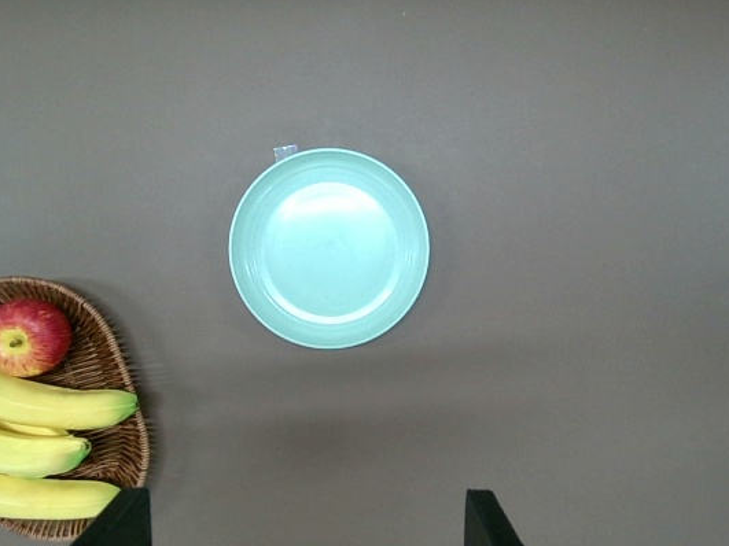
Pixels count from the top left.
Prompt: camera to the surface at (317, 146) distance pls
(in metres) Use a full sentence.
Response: The depth of the surface at (317, 146) is 0.544 metres.

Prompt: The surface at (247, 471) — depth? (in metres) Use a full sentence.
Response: The distance from the camera to the surface at (247, 471) is 0.559 metres.

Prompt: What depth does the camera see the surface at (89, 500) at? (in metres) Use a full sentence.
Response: The camera is separated from the surface at (89, 500) by 0.509 metres.

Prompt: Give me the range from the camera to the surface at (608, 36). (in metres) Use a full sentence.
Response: Relative to the camera, the surface at (608, 36) sits at a depth of 0.544 metres.

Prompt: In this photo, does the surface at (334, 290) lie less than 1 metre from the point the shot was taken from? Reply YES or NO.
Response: YES.

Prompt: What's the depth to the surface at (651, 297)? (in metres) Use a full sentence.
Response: Measured from the camera, the surface at (651, 297) is 0.559 metres away.

